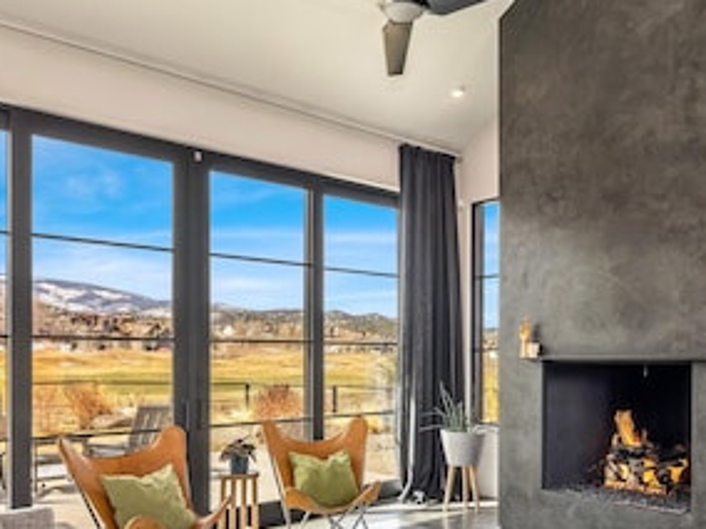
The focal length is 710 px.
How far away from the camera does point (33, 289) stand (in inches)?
182

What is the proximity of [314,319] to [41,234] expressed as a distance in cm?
208

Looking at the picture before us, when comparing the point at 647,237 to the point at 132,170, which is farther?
the point at 132,170

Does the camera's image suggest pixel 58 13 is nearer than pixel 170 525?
No

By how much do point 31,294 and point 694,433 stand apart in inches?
162

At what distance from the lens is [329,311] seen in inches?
234

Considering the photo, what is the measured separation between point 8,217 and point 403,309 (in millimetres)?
3045

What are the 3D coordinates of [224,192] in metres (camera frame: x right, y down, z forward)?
(-0.92, -0.50, 5.51)

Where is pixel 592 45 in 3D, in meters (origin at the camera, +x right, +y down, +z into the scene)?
(1.58, -1.39, 4.71)

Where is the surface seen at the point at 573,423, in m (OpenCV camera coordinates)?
(1.61, 1.16, 4.90)

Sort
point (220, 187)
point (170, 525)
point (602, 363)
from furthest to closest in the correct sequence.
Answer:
point (220, 187) > point (602, 363) > point (170, 525)

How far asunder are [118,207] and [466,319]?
3150 mm

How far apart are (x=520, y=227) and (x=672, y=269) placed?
49.7 inches

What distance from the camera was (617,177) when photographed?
4.46 metres

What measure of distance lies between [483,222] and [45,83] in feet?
12.1

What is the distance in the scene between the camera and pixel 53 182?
4814mm

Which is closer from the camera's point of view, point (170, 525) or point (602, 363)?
point (170, 525)

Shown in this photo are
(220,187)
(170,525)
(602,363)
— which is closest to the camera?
(170,525)

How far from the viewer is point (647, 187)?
4273 millimetres

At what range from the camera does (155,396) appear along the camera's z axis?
4975 millimetres

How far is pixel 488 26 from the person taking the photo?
5454mm

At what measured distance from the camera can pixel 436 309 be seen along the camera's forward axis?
6.32 meters

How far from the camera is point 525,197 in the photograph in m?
5.08
